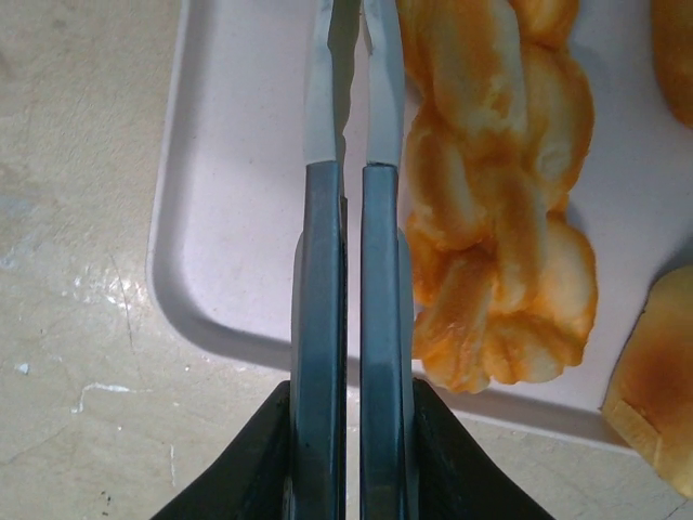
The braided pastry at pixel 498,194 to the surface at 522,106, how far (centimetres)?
approximately 2.7 centimetres

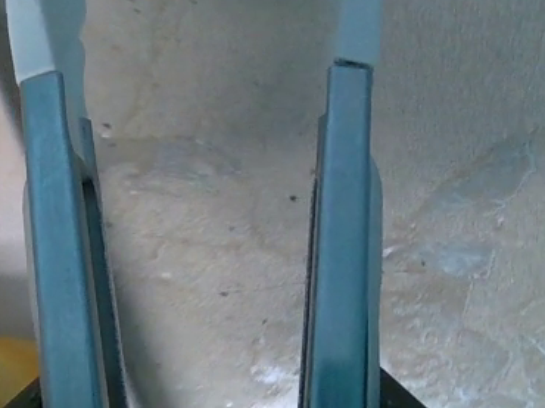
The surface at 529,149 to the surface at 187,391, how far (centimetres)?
approximately 10.9 centimetres

